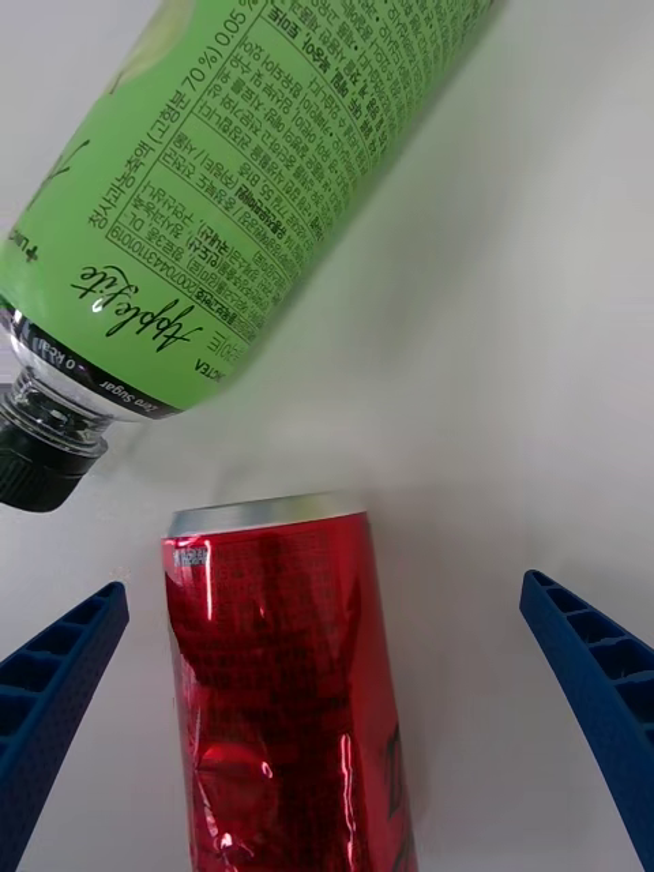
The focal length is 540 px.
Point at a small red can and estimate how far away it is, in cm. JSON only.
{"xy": [289, 688], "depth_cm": 10.9}
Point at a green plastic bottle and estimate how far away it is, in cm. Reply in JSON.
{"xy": [260, 179], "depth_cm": 11.7}
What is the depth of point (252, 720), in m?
0.11
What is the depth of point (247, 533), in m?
0.11
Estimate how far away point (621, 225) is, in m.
0.15
